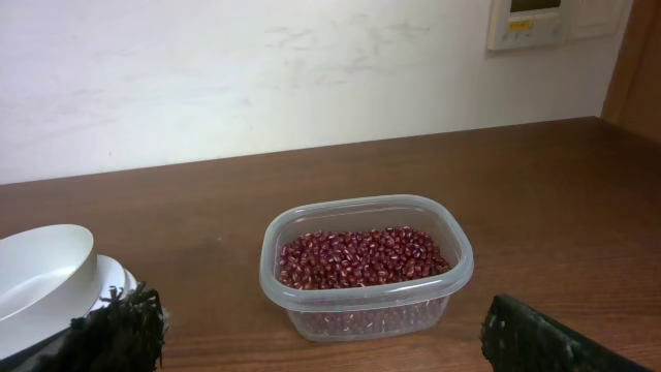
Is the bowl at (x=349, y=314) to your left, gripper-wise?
No

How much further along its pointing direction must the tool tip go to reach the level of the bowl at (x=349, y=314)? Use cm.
11.0 cm from the fingertips.

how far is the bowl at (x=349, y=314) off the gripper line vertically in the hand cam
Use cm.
Around 11.5 cm down, I think.

